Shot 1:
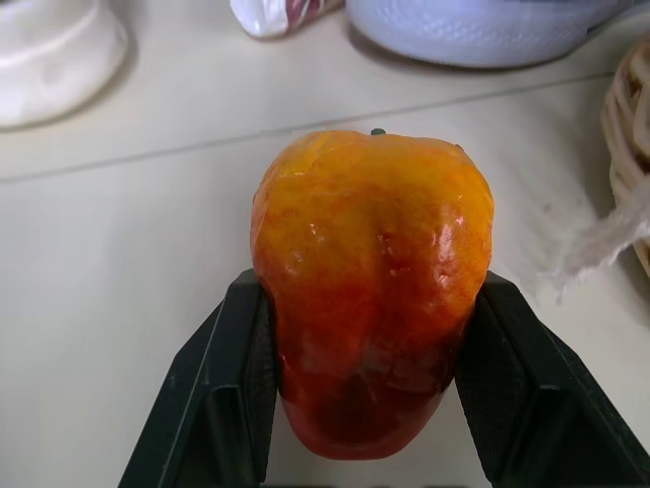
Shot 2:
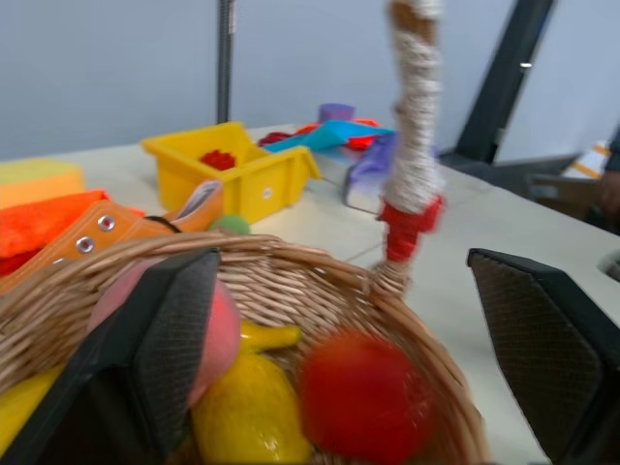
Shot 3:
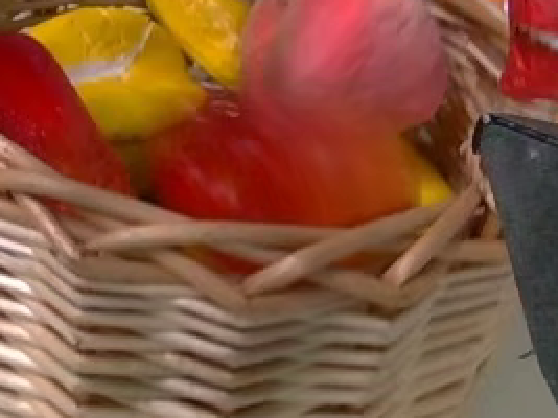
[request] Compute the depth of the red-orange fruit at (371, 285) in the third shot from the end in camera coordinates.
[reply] 2.7 inches.
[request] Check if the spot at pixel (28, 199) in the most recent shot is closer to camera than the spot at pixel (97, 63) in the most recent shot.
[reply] Yes.
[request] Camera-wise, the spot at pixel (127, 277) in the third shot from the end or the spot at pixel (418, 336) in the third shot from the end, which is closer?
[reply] The spot at pixel (418, 336) in the third shot from the end.
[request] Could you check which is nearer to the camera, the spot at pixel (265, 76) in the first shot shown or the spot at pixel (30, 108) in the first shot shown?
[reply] The spot at pixel (30, 108) in the first shot shown.
